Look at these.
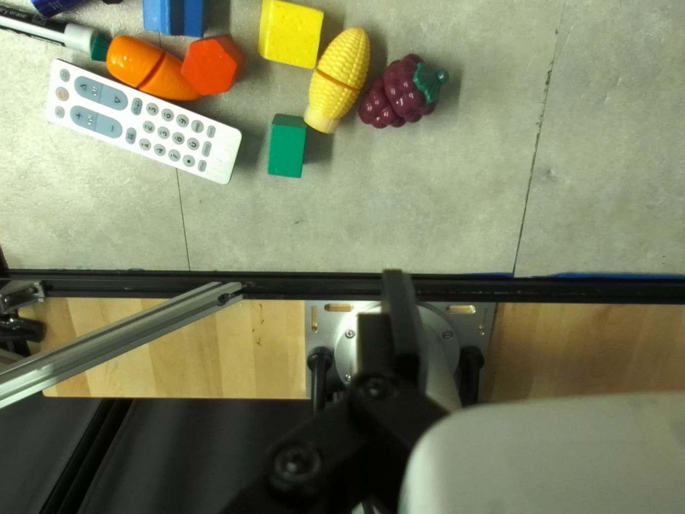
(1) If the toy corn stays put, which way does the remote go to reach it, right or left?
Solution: right
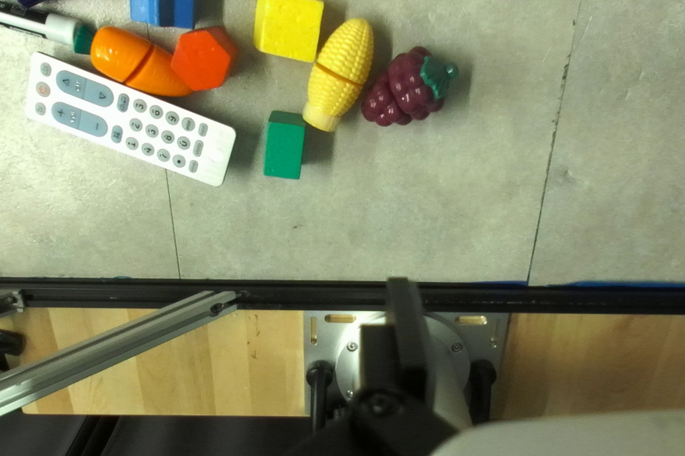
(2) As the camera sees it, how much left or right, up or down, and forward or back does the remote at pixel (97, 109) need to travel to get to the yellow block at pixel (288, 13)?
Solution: right by 14.2 centimeters, up by 5.3 centimeters, back by 3.6 centimeters
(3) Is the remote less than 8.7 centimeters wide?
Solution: yes
